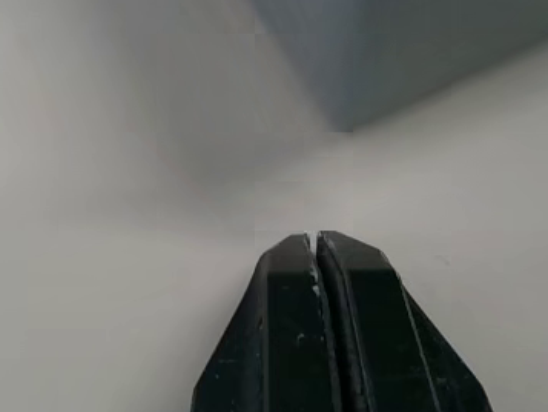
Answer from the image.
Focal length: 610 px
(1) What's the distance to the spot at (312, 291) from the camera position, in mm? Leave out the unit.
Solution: 72
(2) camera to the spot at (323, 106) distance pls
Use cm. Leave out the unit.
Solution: 12
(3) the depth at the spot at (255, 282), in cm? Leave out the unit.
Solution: 8
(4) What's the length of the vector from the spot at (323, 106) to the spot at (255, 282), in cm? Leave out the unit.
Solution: 6
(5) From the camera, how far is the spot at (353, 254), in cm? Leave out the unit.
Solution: 8
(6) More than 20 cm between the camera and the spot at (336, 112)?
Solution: Nope
